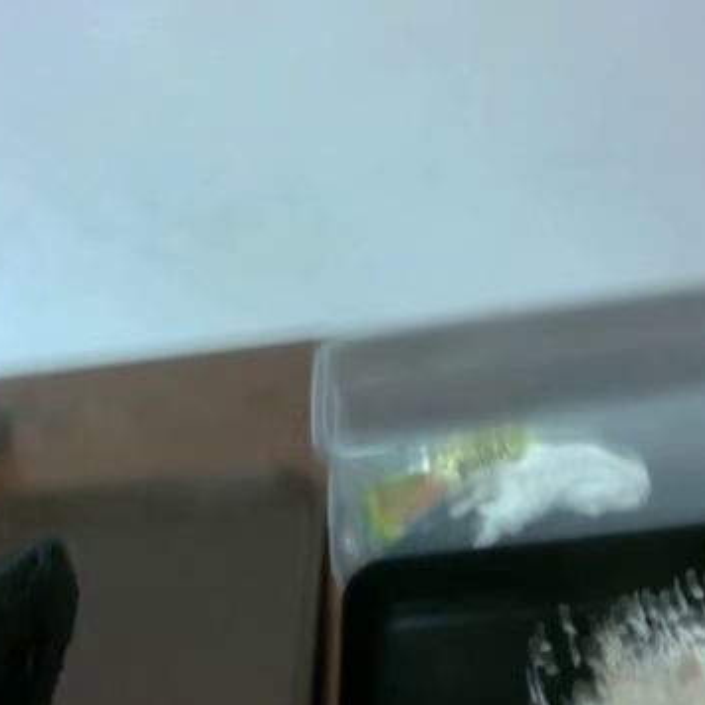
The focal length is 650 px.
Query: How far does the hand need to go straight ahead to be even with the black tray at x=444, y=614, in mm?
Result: The black tray at x=444, y=614 is 188 millimetres ahead.
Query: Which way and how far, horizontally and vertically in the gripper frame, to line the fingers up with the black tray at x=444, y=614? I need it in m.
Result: Move the gripper 0.035 metres right and 0.204 metres down.
